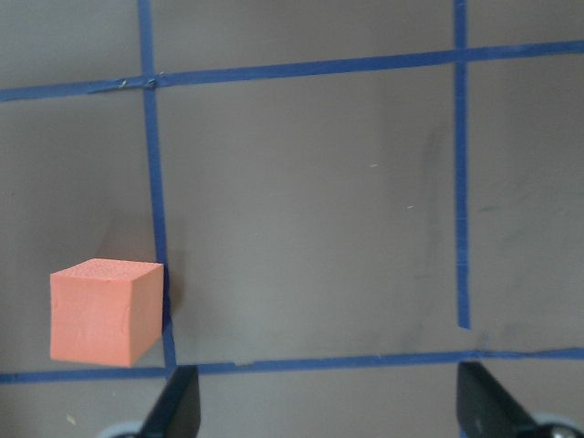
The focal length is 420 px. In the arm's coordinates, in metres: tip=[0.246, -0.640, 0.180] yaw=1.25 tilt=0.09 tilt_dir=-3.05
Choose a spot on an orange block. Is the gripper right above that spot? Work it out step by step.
Orange block: pixel (106, 301)
Where the gripper would land: (318, 286)
Gap right in the picture ≈ -0.146 m
Gap up in the picture ≈ 0.002 m
Picture right, in the arm's axes = (cos(yaw), sin(yaw)) = (cos(1.25), sin(1.25)) = (0.315, 0.949)
Picture up, in the arm's axes = (-sin(yaw), cos(yaw)) = (-0.949, 0.315)
Move = gap right * picture right + gap up * picture up = -0.146 * (0.315, 0.949) + 0.002 * (-0.949, 0.315) = (-0.048, -0.138) m
Target = tip + move = (0.246, -0.640) + (-0.048, -0.138) = (0.198, -0.778) m
Length of the move = sqrt((-0.048)^2 + (-0.138)^2) = 0.146 m
Lined up (within 0.02 m)? 0.146 >= 0.02, so no
